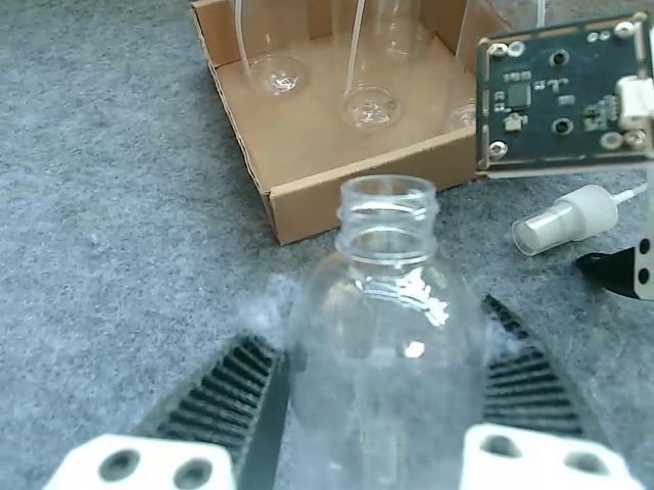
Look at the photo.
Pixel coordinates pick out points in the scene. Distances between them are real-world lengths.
| the point at [274, 30] ↔ the point at [21, 447] distance | 25.1 cm |
| sensor-to-point at [347, 167] distance | 19.4 cm |
| the point at [56, 371] camera range | 19.5 cm |
| camera depth of the point at [184, 157] | 25.8 cm |
| range to the point at [308, 190] | 19.1 cm |
| depth of the point at [21, 447] | 17.9 cm |
| the point at [95, 385] depth | 19.2 cm |
